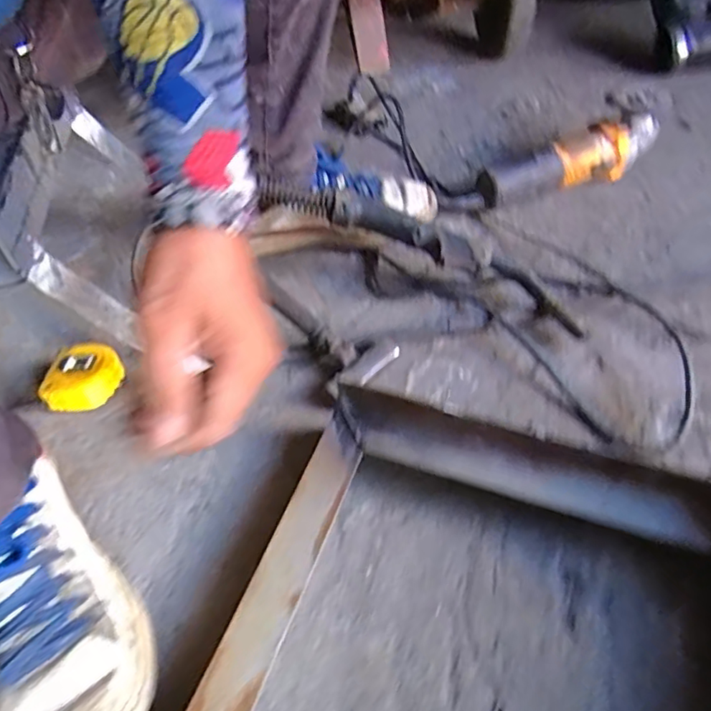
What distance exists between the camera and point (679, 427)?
48.1 cm

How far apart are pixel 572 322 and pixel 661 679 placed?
0.312 meters

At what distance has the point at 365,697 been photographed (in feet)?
1.237

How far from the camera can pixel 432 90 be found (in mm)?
1004

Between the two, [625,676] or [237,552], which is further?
[237,552]

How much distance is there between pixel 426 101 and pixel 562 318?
594 mm

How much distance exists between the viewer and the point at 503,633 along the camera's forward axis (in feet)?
1.294

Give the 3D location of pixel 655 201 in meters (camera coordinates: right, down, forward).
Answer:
(0.403, -0.206, 0.716)

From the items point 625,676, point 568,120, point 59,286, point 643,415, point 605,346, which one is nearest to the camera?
point 625,676

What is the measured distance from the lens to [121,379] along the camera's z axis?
0.560 meters

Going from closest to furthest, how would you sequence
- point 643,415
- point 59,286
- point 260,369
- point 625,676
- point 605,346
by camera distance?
1. point 260,369
2. point 625,676
3. point 59,286
4. point 643,415
5. point 605,346

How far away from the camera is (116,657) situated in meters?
0.372

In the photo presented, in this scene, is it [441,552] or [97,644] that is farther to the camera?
[441,552]

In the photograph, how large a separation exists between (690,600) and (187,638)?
1.152 feet

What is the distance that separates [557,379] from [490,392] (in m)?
0.065

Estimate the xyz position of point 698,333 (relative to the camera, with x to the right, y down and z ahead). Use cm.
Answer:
(36.2, -2.3, 56.5)

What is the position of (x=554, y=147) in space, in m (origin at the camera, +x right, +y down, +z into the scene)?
(0.260, -0.273, 0.702)

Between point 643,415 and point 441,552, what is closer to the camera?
point 441,552

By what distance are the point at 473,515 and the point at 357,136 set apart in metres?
0.646

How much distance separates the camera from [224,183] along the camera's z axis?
29.0 centimetres

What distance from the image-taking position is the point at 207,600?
43.0cm

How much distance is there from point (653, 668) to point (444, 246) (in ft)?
1.328

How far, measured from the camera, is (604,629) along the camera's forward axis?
1.254 ft
